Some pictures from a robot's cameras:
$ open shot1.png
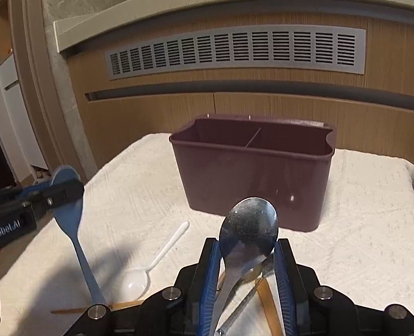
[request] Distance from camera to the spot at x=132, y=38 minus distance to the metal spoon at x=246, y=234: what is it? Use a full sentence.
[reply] Seen from the camera, the spot at x=132, y=38 lies further off than the metal spoon at x=246, y=234 by about 0.394 metres.
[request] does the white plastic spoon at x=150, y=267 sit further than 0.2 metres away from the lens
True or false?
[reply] True.
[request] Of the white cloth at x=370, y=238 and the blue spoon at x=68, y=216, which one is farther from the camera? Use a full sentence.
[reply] Of the two, the blue spoon at x=68, y=216 and the white cloth at x=370, y=238, the farther is the white cloth.
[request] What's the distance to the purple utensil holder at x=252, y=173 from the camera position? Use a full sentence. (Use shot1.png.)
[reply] The z-distance from the camera to the purple utensil holder at x=252, y=173 is 0.260 metres.
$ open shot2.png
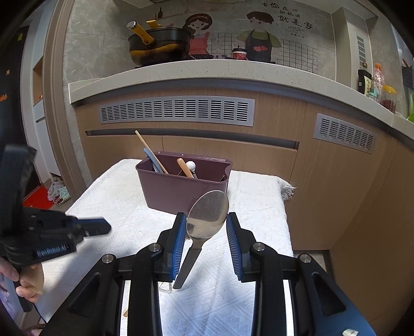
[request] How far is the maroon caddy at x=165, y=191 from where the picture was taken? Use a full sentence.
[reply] The image puts the maroon caddy at x=165, y=191 at a depth of 0.306 metres.
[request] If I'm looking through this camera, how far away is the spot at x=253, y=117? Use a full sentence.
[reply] Measured from the camera, the spot at x=253, y=117 is 0.412 metres away.
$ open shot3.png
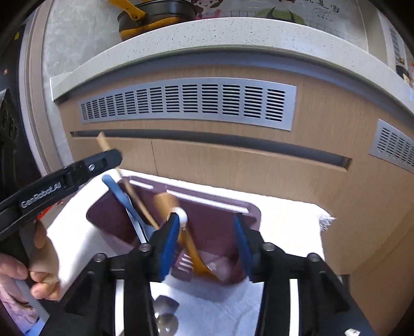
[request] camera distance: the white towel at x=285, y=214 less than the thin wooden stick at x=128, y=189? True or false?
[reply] False.
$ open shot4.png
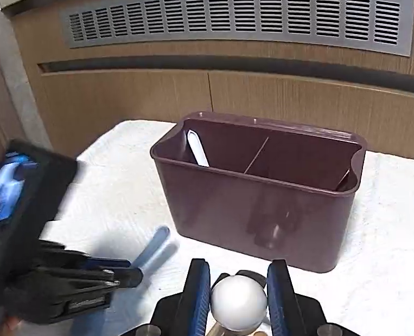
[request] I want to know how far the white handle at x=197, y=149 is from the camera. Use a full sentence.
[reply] The range from the camera to the white handle at x=197, y=149 is 0.357 metres.
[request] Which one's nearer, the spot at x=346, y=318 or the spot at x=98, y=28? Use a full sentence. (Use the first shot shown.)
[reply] Checking the spot at x=346, y=318 against the spot at x=98, y=28, the one with less depth is the spot at x=346, y=318.
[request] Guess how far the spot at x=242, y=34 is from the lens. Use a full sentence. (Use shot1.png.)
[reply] The distance from the camera to the spot at x=242, y=34 is 0.405 metres.
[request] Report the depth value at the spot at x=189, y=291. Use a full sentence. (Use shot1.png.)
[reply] The depth of the spot at x=189, y=291 is 0.078 metres.
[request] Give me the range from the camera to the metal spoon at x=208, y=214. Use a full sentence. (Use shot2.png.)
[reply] From the lens, the metal spoon at x=208, y=214 is about 0.124 metres away.
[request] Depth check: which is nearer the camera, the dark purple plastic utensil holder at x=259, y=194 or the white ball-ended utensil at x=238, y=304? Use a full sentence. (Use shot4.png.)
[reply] Out of the dark purple plastic utensil holder at x=259, y=194 and the white ball-ended utensil at x=238, y=304, closest to the camera is the white ball-ended utensil.
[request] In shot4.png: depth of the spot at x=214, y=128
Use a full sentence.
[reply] From the lens, the spot at x=214, y=128 is about 0.346 metres away.
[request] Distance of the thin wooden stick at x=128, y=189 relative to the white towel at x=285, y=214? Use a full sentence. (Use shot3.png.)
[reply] Going straight from the white towel at x=285, y=214 to the thin wooden stick at x=128, y=189 covers 0.275 metres.
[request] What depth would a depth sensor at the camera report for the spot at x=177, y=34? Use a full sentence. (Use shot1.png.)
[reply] From where the picture was taken, the spot at x=177, y=34 is about 0.461 metres away.
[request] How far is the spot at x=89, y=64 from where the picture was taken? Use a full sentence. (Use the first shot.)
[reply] Seen from the camera, the spot at x=89, y=64 lies at a depth of 0.616 metres.
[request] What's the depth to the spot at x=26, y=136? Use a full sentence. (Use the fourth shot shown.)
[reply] From the lens, the spot at x=26, y=136 is about 0.754 metres away.
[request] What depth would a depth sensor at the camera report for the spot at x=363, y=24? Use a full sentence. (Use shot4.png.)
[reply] Along the camera's viewing axis, the spot at x=363, y=24 is 0.351 metres out.
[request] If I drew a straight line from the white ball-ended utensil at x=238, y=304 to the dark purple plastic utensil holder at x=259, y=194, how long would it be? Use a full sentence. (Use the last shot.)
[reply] The distance of the white ball-ended utensil at x=238, y=304 from the dark purple plastic utensil holder at x=259, y=194 is about 0.157 metres.
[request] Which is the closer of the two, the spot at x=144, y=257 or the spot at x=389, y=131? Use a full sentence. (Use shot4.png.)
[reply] Between the spot at x=144, y=257 and the spot at x=389, y=131, the one more in the foreground is the spot at x=144, y=257.
